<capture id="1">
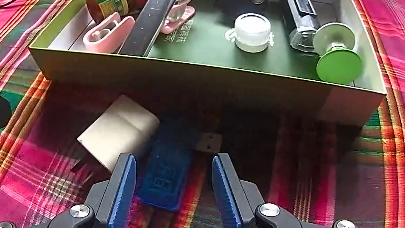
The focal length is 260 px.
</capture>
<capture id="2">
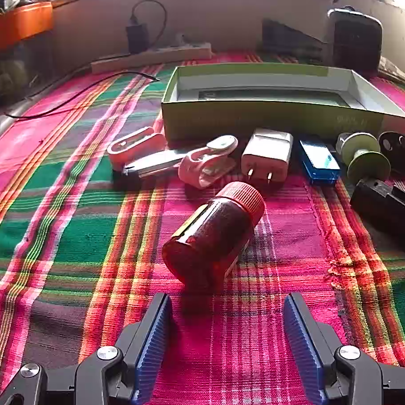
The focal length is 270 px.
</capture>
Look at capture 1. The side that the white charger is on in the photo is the left.
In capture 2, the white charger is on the right.
